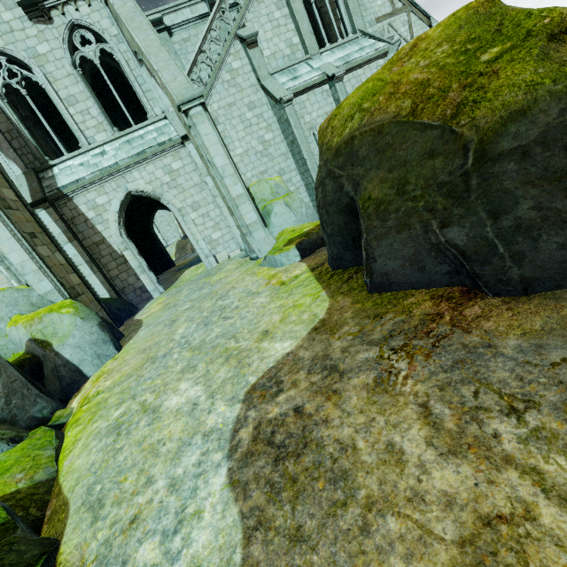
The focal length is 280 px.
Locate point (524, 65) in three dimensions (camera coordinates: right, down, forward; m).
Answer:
(2.71, -2.46, 3.19)

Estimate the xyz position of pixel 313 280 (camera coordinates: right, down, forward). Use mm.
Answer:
(658, -69, 6281)

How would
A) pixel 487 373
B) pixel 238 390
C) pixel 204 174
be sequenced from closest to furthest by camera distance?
pixel 487 373
pixel 238 390
pixel 204 174

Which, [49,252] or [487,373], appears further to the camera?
[49,252]

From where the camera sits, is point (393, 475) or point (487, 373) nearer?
point (393, 475)

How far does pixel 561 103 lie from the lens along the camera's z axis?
2.79 metres

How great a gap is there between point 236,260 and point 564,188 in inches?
451

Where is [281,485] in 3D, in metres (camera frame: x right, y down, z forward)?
(-0.02, 1.70, 2.38)

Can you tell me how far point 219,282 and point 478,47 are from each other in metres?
8.90

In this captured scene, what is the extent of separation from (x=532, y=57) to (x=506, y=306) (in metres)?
2.81

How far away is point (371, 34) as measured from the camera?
15.5m

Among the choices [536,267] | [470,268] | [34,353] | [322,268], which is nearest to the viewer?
[536,267]

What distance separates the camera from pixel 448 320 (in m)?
3.22

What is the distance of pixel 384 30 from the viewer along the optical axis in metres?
19.7

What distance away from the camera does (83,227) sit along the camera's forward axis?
1259 cm

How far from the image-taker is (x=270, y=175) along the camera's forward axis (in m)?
16.0

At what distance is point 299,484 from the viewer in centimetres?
232

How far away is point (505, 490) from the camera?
67.3 inches

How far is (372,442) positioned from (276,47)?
61.2 ft

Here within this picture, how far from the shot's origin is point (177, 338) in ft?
22.8

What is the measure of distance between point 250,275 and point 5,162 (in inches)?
458

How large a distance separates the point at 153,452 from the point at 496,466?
11.7ft

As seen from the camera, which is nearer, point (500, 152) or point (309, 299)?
point (500, 152)
